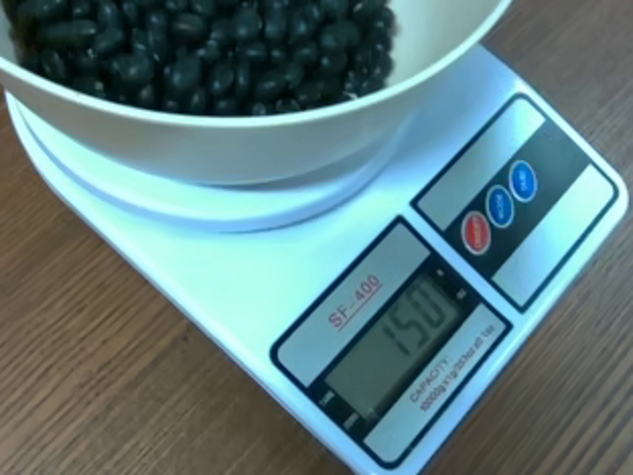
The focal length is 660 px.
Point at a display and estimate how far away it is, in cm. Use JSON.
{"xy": [416, 323], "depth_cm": 22.3}
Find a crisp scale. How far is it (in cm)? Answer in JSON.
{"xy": [370, 275], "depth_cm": 22.2}
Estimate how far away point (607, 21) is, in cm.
29.4
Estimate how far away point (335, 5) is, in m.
0.212
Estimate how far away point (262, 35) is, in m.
0.205
